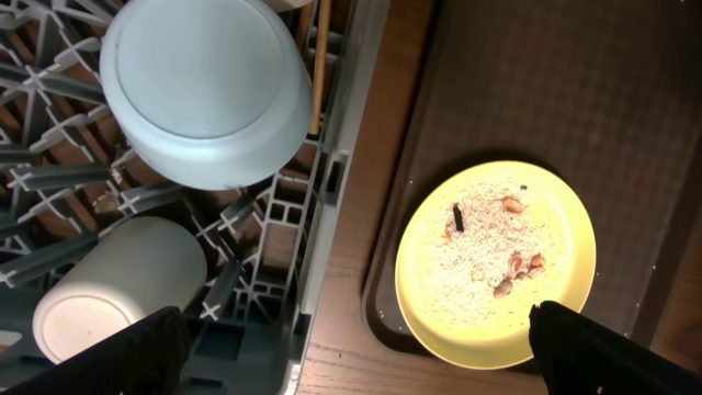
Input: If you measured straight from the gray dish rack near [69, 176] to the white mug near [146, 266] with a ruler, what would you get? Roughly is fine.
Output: Roughly 8 centimetres
